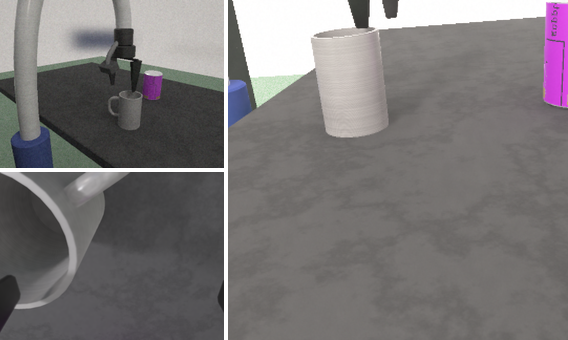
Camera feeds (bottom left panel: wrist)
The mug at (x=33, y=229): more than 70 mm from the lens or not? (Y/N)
Y

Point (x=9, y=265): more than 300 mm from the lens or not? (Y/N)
N

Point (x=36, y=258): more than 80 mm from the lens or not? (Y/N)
Y

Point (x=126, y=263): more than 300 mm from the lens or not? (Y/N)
N

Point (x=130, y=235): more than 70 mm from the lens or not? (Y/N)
Y

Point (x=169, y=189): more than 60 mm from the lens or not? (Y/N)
Y

